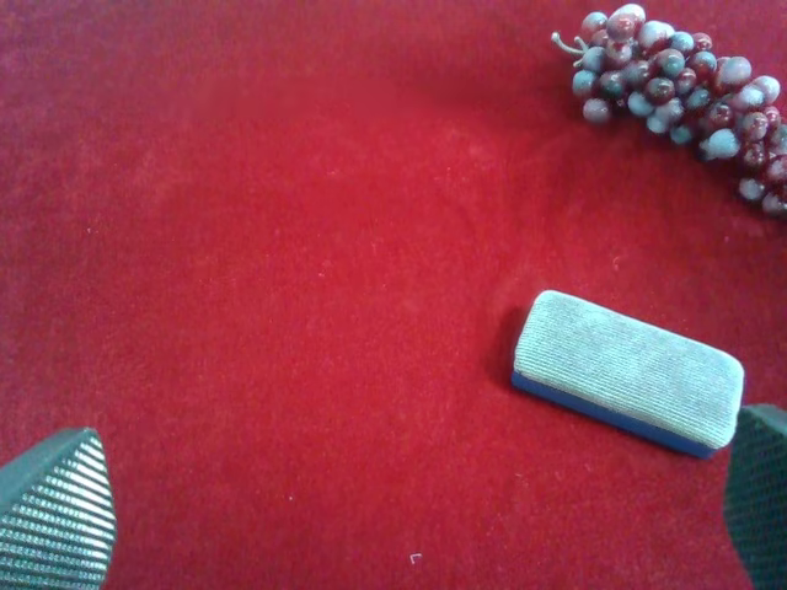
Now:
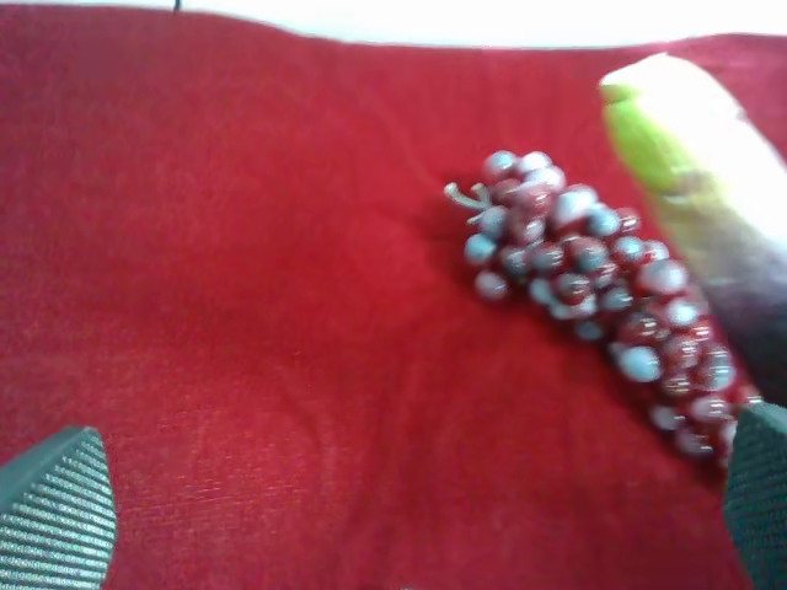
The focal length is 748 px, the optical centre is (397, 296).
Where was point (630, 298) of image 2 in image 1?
[708, 95]
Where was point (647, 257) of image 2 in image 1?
[720, 63]
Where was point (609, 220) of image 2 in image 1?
[687, 39]
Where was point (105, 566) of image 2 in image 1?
on the gripper
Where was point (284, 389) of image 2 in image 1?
[442, 190]
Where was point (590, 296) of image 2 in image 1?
[676, 99]
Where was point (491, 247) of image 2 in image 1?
[593, 76]
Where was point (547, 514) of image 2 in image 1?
[656, 260]
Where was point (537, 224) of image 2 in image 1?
[630, 49]
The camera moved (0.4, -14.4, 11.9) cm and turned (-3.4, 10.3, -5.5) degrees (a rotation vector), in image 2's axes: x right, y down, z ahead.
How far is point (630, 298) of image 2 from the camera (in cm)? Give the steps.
In image 1: (708, 95)
Lens distortion: small
Without the rotation = (708, 95) rotated by (3.4, -10.3, 5.5) degrees = (582, 83)
Shift in y = 83 - 298 = -215 px
Pixels from centre = 83 - 296 = -213 px
Depth = (focal length * move down - pixels from centre * move ahead) / shift = (748 * (-14.4) - (-213) * 11.9) / (-215) = (-10771.2 - (-2534.7)) / (-215) = -8236.5 / (-215) = 38.3 cm
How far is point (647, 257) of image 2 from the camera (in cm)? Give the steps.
In image 1: (720, 63)
Lens distortion: small
Without the rotation = (720, 63) rotated by (3.4, -10.3, 5.5) degrees = (596, 54)
Shift in y = 54 - 257 = -203 px
Pixels from centre = 54 - 296 = -242 px
Depth = (focal length * move down - pixels from centre * move ahead) / shift = (748 * (-14.4) - (-242) * 11.9) / (-203) = (-10771.2 - (-2879.8)) / (-203) = -7891.4 / (-203) = 38.9 cm
